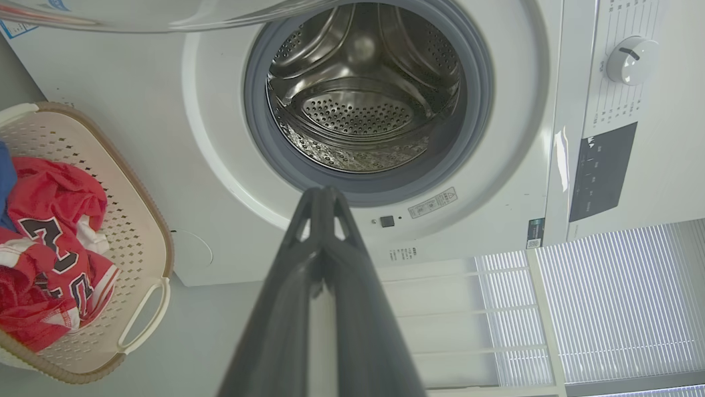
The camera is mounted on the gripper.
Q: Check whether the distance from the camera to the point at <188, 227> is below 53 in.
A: yes
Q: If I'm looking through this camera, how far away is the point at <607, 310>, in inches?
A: 64 in
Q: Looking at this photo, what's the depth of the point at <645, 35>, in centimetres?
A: 38 cm
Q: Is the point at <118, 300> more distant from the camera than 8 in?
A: yes
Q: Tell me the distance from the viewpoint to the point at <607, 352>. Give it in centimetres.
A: 163 cm
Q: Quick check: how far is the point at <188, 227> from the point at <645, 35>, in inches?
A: 29 in
